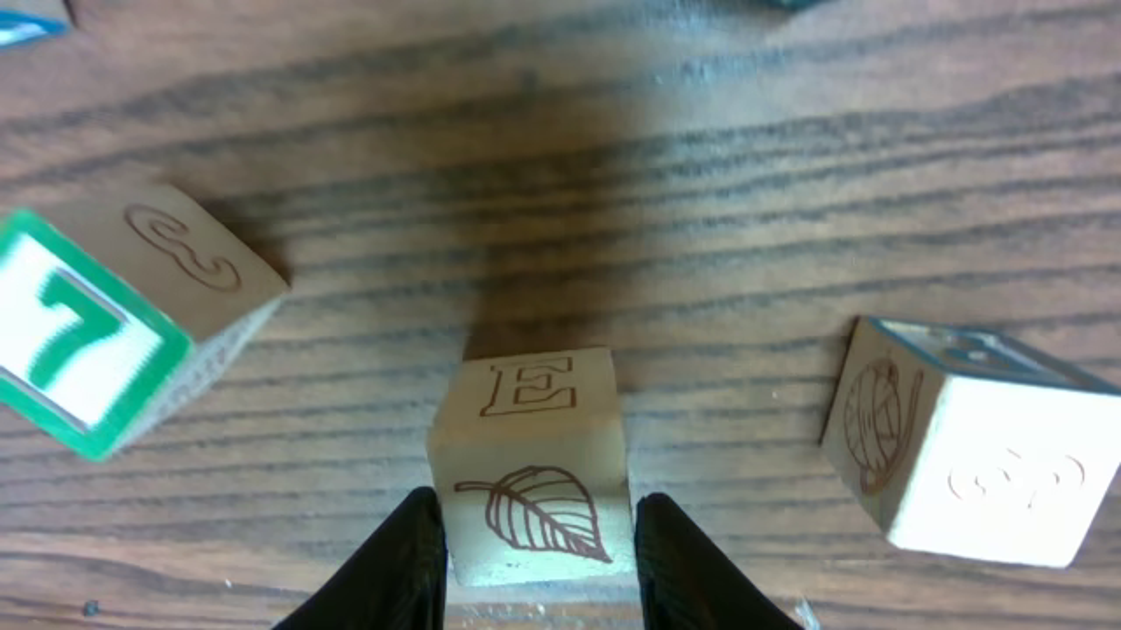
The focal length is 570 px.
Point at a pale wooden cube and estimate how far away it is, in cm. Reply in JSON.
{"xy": [528, 447], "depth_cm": 8.5}
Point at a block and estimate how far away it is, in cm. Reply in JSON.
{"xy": [971, 440], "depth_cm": 8.5}
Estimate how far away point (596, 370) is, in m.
0.103
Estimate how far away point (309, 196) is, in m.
0.105
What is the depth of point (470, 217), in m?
0.106
